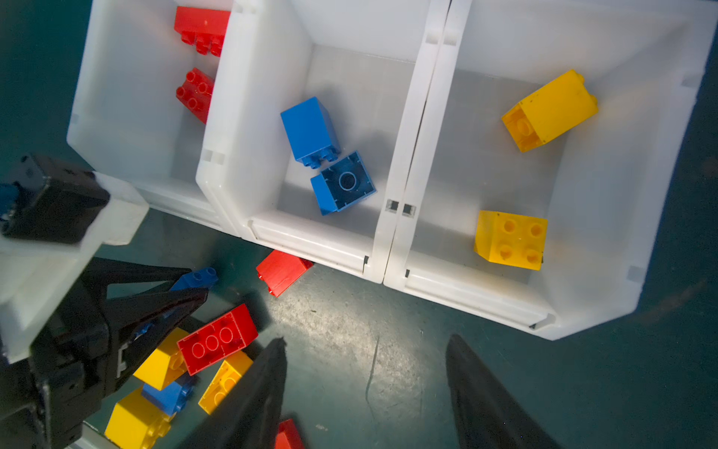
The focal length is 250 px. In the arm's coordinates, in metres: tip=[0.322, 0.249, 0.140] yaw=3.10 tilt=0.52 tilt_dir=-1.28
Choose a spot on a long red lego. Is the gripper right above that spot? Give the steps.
Long red lego: pixel (217, 338)
Spot straight below the gripper: (380, 287)
Error right in the picture ≈ -0.149 m
Error up in the picture ≈ -0.053 m
Picture right, in the arm's axes = (cos(yaw), sin(yaw)) = (cos(3.10), sin(3.10)) = (-0.999, 0.042)
Picture up, in the arm's axes = (-sin(yaw), cos(yaw)) = (-0.042, -0.999)
Move = error right × picture right + error up × picture up = -0.149 × (-0.999, 0.042) + (-0.053) × (-0.042, -0.999) = (0.151, 0.047) m
New position = tip + move = (0.322, 0.249) + (0.151, 0.047) = (0.473, 0.296) m
Distance to move = √(0.151² + 0.047²) = 0.158 m
Lined up (within 0.02 m)? 0.158 ≥ 0.02, so no
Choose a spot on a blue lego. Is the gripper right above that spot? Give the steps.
Blue lego: pixel (198, 277)
Spot straight below the gripper: (380, 287)
Error right in the picture ≈ -0.164 m
Error up in the picture ≈ -0.002 m
Picture right, in the arm's axes = (cos(yaw), sin(yaw)) = (cos(3.10), sin(3.10)) = (-0.999, 0.042)
Picture up, in the arm's axes = (-sin(yaw), cos(yaw)) = (-0.042, -0.999)
Move = error right × picture right + error up × picture up = -0.164 × (-0.999, 0.042) + (-0.002) × (-0.042, -0.999) = (0.164, -0.005) m
New position = tip + move = (0.322, 0.249) + (0.164, -0.005) = (0.486, 0.244) m
Distance to move = √(0.164² + (-0.005)²) = 0.164 m
Lined up (within 0.02 m)? 0.164 ≥ 0.02, so no
